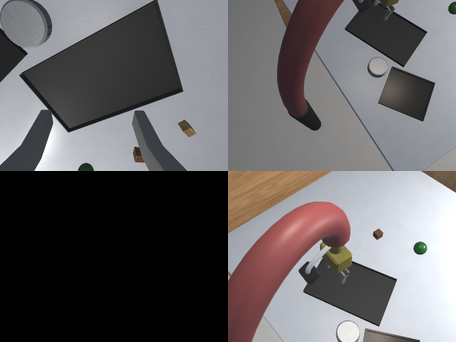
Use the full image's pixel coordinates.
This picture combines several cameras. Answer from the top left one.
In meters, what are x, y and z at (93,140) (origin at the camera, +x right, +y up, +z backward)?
(-0.067, -0.171, -0.437)

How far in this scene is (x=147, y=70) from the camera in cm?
32.5

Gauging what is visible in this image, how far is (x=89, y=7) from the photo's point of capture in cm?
25.1

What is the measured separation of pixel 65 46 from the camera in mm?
283

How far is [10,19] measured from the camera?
0.22m

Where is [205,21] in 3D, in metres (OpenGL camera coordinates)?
(0.171, 0.122, -0.285)

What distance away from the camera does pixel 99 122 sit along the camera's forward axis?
1.312 feet

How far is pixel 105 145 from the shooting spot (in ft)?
1.49

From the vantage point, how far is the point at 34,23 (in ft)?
0.73

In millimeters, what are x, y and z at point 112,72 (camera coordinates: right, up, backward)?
(-7, 29, -320)

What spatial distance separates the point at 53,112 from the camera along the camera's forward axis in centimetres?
35.9

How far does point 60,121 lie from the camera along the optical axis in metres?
0.37

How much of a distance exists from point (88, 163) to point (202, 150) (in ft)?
1.20
